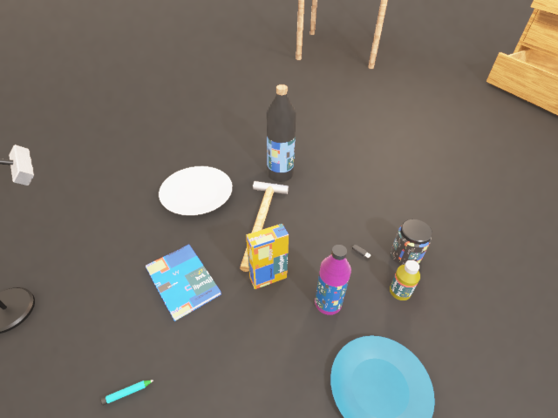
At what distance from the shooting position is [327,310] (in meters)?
0.822

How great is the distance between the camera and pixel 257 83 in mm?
1667

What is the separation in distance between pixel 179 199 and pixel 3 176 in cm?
62.1

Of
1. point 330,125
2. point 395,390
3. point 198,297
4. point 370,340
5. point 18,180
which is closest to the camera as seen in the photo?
point 18,180

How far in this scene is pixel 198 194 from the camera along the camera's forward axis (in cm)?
111.8

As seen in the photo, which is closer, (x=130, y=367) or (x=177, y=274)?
(x=130, y=367)

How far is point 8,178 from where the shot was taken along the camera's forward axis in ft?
3.841

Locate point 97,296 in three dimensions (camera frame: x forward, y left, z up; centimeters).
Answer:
(86.4, 44.7, -21.5)

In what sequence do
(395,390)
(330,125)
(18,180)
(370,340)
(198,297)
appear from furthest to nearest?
(330,125) > (198,297) > (370,340) > (395,390) > (18,180)

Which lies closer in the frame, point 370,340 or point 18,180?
point 18,180

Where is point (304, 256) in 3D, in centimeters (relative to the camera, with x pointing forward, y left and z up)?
(95.6, -7.0, -12.9)

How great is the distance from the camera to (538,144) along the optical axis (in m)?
1.334

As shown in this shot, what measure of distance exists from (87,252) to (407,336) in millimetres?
848

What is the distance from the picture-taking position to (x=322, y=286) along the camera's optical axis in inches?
30.45

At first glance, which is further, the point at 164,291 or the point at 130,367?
the point at 164,291

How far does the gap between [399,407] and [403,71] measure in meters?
1.574

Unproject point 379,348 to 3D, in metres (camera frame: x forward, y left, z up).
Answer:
(0.769, -0.220, -0.306)

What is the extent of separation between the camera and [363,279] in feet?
2.970

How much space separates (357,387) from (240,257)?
16.73 inches

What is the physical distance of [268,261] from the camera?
0.823 m

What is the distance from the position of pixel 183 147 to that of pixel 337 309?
825mm

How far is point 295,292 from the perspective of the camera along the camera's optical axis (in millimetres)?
878

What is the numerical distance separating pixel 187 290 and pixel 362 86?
126.6 centimetres
